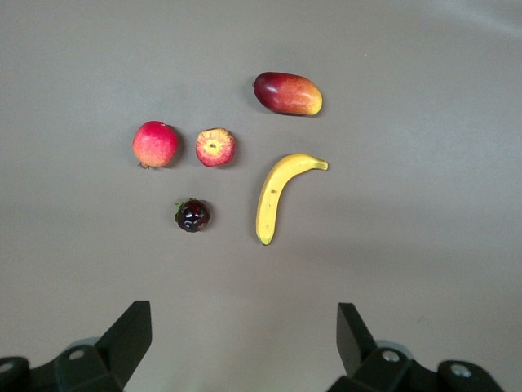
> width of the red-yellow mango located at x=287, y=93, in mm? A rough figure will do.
65
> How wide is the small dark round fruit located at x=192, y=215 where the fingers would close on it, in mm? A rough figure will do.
58
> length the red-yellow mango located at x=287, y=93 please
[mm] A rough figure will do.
118
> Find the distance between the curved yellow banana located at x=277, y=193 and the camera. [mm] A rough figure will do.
569
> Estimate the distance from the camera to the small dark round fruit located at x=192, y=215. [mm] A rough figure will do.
571
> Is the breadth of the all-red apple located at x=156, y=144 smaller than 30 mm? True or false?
False.
